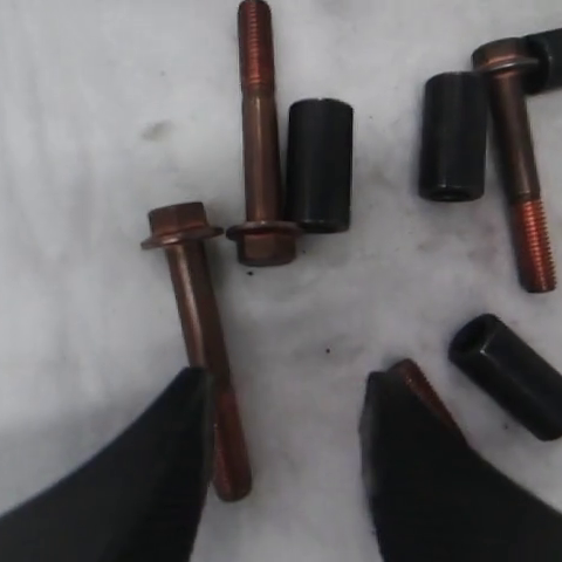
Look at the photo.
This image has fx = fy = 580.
To fit around the sleeve, the fingers should spread 0.7 in.
In this image, the depth of the bolt is roughly 6.2 in.
In the real scene, the bolt at (x=256, y=129) and the sleeve at (x=319, y=164) are separated by 0.8 in, point to point.
The longest measurement of the sleeve is around 1.4 in.
The distance between the lens and the sleeve is 6.1 in.
